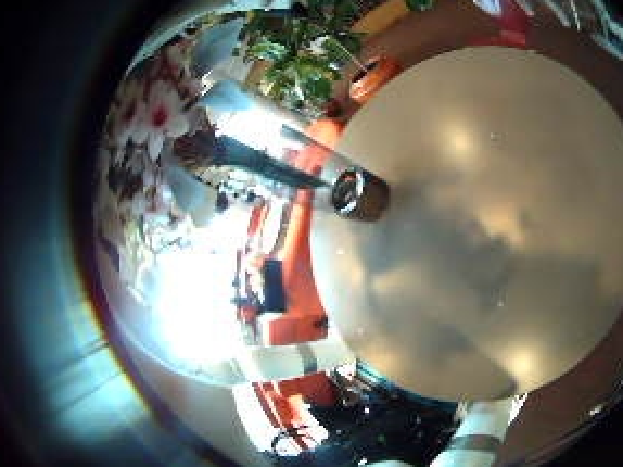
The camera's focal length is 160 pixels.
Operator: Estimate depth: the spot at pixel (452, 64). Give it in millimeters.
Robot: around 166 mm
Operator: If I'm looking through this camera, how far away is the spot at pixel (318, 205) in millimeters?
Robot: around 301 mm
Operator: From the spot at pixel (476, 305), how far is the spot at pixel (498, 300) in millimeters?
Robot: around 33 mm
